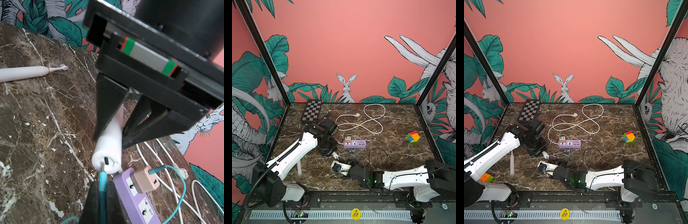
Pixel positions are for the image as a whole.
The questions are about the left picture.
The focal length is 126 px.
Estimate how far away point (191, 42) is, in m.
0.060
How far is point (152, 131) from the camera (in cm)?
9.3
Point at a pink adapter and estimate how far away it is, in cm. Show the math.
Pixel: (145, 180)
Opposite edges: (134, 185), (155, 175)
Apparent span = sqrt((155 - 134)^2 + (185 - 175)^2) = 23 px
Actual span ≈ 4.9 cm
Depth = focal length * actual span / apparent span = 126 * 4.9 / 23 = 26.8 cm
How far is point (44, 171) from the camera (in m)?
0.219
